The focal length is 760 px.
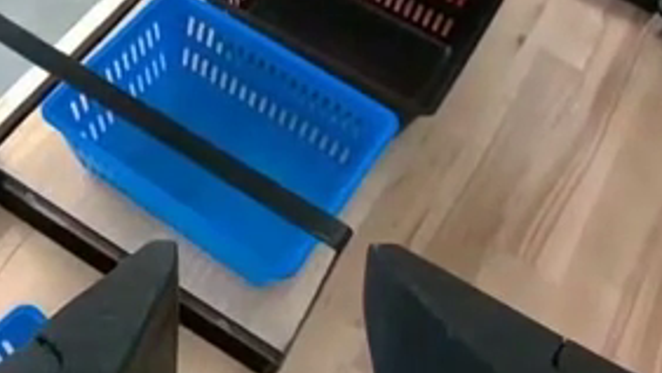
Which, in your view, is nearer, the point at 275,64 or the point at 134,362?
the point at 134,362

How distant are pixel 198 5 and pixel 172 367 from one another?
1.154 ft

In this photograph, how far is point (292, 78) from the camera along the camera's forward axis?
0.42 m

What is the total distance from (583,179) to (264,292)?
9.97 inches

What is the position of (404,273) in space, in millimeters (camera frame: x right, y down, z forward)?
(9, 11, 96)

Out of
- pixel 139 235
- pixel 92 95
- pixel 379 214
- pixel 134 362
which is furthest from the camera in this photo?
pixel 379 214

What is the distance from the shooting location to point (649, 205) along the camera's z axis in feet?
1.78

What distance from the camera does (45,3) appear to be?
1633 mm

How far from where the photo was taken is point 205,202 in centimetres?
43.0

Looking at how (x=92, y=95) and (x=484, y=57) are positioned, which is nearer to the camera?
(x=92, y=95)

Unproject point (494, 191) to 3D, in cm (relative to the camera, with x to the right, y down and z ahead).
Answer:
(10.5, 0.2, 52.7)

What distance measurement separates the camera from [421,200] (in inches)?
20.16

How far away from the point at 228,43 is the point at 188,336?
0.17 meters

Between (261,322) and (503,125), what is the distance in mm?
248

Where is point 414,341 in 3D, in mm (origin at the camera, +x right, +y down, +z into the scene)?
(9, 18, 90)

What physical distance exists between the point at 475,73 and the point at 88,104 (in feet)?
0.97

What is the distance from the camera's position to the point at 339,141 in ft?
1.43

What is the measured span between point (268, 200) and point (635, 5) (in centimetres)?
46.8

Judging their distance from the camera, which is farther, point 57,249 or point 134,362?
point 57,249

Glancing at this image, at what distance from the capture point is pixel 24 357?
0.220 feet

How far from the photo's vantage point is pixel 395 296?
9.4 centimetres

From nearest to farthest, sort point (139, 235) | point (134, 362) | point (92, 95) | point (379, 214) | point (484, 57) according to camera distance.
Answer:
point (134, 362) → point (92, 95) → point (139, 235) → point (379, 214) → point (484, 57)

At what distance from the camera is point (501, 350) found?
0.251 feet
